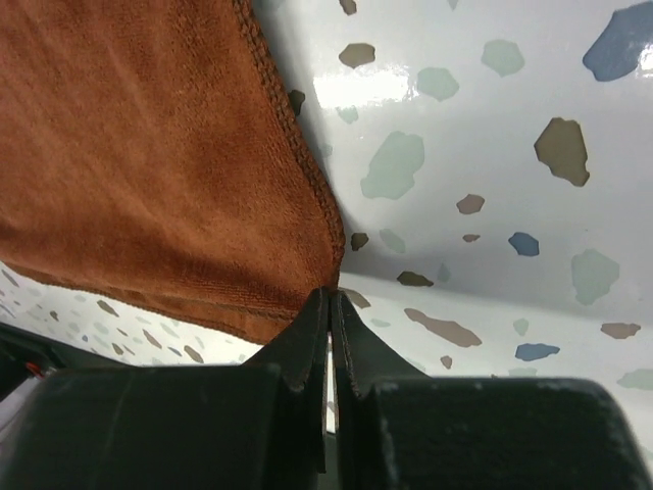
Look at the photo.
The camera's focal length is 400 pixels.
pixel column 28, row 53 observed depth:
15 cm
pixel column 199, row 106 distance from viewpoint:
13 cm
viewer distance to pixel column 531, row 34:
9 cm
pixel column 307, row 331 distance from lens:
10 cm
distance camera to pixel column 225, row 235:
16 cm
